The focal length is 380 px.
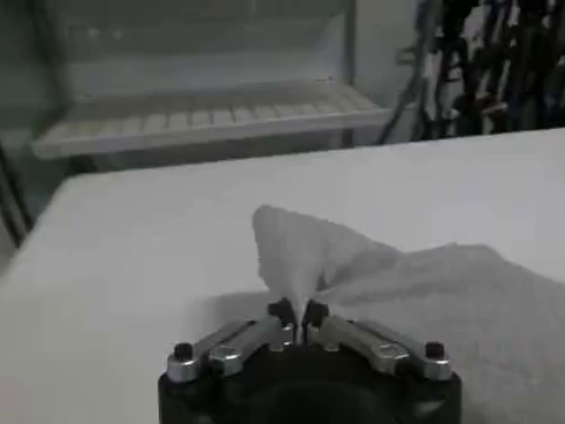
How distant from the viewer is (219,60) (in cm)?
123.1

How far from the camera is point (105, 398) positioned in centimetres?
25.9

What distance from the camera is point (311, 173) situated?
561 millimetres

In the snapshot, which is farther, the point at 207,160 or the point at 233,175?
the point at 207,160

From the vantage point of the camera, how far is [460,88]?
1.170m

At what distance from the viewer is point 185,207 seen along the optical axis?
0.485m

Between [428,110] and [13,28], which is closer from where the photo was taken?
[13,28]

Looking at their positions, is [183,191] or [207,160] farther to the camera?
[207,160]

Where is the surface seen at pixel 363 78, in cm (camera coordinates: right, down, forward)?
(28.4, -47.0, 135.4)

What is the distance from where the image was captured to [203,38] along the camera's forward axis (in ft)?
3.899

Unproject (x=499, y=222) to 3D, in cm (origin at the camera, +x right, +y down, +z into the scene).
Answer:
(25.0, 1.3, 44.0)

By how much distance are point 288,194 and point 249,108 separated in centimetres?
64.1

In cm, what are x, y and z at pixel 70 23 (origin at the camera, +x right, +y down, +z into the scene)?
(-61.6, -54.7, 108.7)

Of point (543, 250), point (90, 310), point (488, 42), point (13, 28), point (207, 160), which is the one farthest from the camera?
point (207, 160)

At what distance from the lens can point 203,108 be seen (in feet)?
3.571

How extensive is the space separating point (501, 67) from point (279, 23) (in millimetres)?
701

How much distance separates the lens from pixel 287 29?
1.230 meters

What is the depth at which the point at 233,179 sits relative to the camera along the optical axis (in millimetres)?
554

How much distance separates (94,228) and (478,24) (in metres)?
1.175

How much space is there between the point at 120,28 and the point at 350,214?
1031 mm

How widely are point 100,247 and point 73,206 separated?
0.116 metres

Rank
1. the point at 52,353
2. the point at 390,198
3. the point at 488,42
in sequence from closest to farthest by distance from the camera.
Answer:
the point at 52,353
the point at 390,198
the point at 488,42

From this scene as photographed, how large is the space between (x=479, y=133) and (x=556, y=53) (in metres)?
0.423
